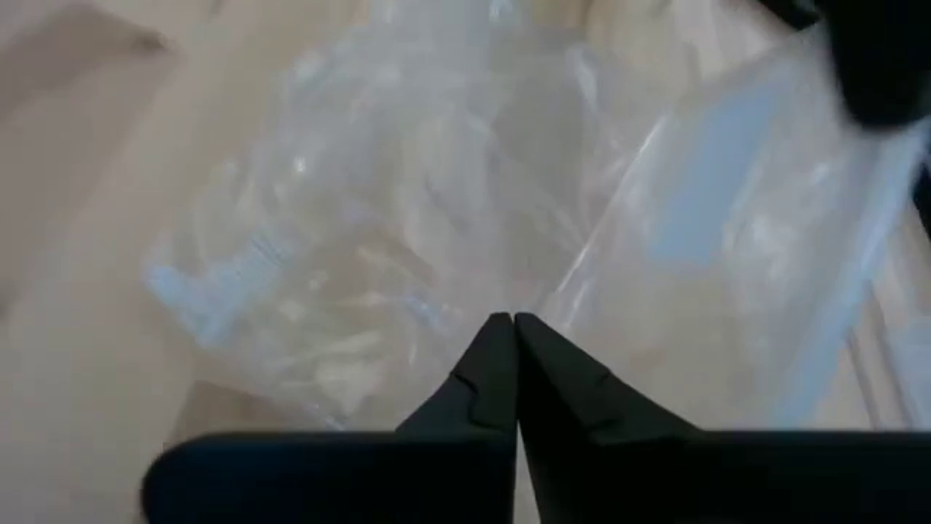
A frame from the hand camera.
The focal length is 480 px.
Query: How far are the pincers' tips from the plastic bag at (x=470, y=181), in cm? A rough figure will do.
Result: 11
